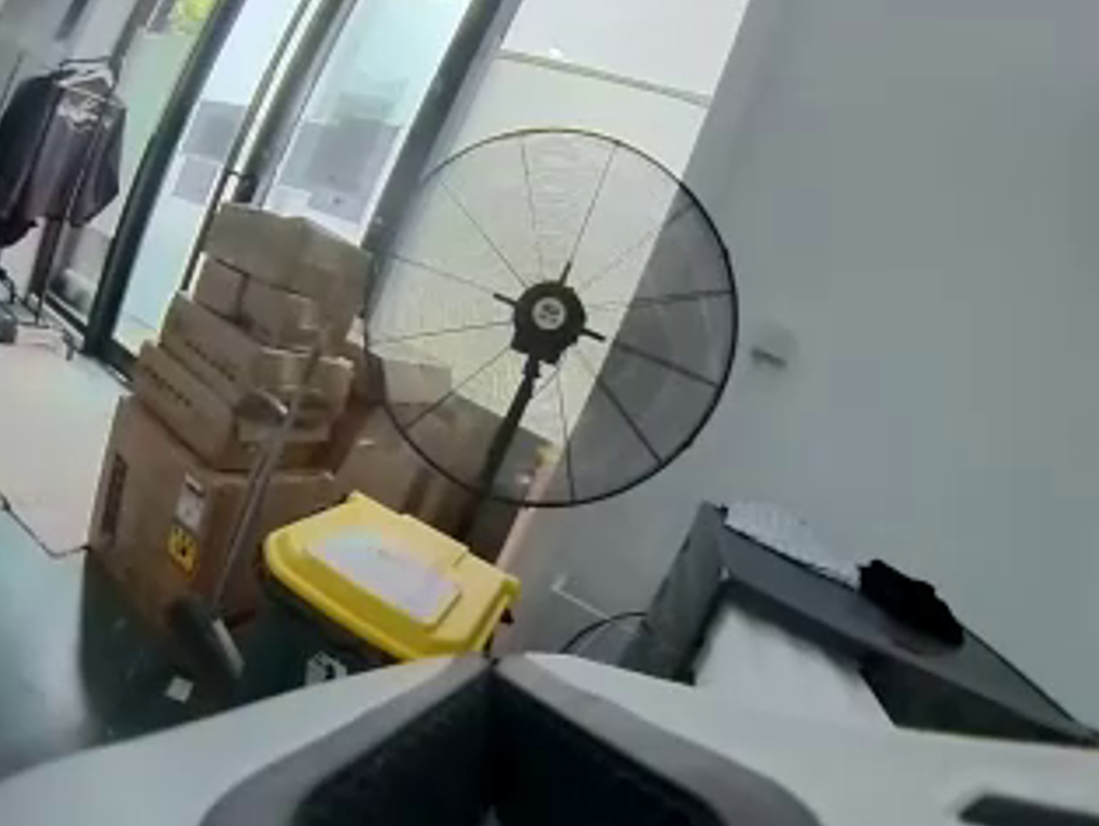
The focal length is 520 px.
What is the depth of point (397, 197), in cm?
193.9
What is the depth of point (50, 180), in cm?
214.7
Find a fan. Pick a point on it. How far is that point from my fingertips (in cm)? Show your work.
Where the fingertips would meet: pixel (521, 646), depth ~ 11.0 cm
Fan: pixel (551, 309), depth ~ 101.2 cm
Forward = object depth - fingertip depth = 101.2 - 11.0 = 90.2 cm
Right of the fingertips ~ 12.1 cm
Down from the fingertips ~ -24.0 cm
Total distance = sqrt(forward**2 + right**2 + down**2) = sqrt(90.2**2 + 12.1**2 + (-24.0)**2) = 94.1 cm
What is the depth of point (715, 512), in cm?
90.9
